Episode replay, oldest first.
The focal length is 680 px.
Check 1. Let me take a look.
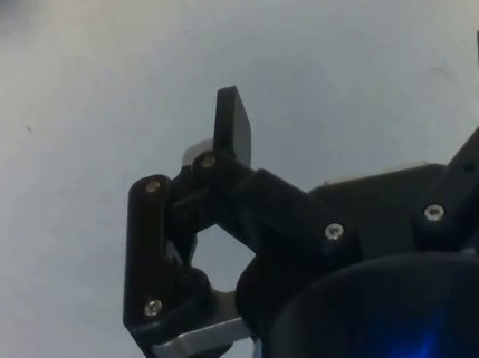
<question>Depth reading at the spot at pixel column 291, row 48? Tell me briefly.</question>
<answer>Somewhere near 398 mm.</answer>
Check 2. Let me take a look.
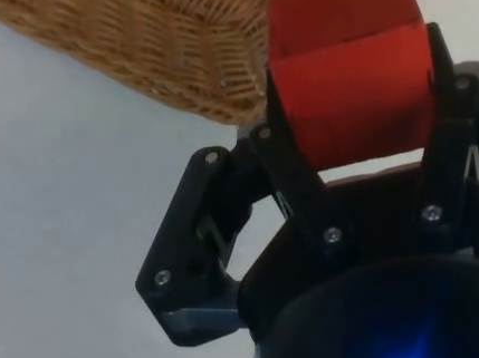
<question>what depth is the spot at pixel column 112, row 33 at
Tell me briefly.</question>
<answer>Depth: 361 mm.</answer>
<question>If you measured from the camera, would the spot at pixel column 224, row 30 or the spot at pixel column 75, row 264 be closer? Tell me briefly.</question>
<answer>I'd say the spot at pixel column 224, row 30.</answer>
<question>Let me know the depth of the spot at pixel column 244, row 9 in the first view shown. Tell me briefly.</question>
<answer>That's 383 mm.</answer>
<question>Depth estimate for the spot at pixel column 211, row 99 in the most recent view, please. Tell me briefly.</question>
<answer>379 mm or so.</answer>
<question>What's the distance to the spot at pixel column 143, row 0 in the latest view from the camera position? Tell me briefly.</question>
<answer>Its depth is about 381 mm.</answer>
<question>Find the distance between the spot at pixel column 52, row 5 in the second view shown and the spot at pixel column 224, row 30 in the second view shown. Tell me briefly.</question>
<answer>Roughly 99 mm.</answer>
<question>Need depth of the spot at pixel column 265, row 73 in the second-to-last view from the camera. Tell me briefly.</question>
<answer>About 409 mm from the camera.</answer>
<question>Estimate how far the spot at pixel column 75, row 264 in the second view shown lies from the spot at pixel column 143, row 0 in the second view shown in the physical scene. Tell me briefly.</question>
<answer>Approximately 240 mm.</answer>
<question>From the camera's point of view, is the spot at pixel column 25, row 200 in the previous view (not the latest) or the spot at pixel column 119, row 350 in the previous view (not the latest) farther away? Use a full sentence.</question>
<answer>The spot at pixel column 119, row 350 in the previous view (not the latest) is further.</answer>
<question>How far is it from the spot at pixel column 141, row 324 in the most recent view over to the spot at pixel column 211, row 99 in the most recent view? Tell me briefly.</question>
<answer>277 mm or so.</answer>
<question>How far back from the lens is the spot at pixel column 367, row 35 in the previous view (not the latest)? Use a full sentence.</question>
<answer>The spot at pixel column 367, row 35 in the previous view (not the latest) sits about 390 mm away.</answer>
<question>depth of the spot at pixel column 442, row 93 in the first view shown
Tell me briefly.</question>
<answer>Somewhere near 414 mm.</answer>
